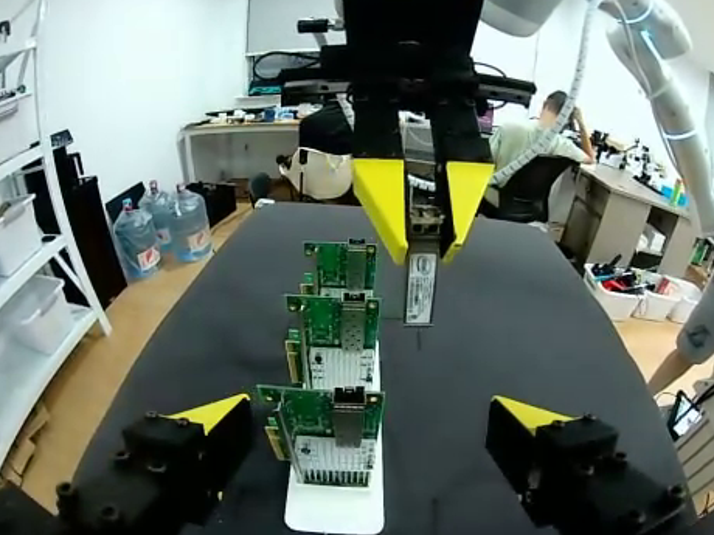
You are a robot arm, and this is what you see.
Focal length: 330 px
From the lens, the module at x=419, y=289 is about 0.13 m away.
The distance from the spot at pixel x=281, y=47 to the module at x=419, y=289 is 3.32 m.
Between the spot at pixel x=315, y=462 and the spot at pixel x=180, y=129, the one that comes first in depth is the spot at pixel x=315, y=462.
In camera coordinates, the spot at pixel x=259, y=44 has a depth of 2.56 m.
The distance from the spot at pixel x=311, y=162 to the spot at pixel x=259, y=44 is 1.88 m.
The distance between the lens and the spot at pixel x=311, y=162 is 1.83 m.
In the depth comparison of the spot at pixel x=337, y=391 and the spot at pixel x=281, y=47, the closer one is the spot at pixel x=337, y=391.
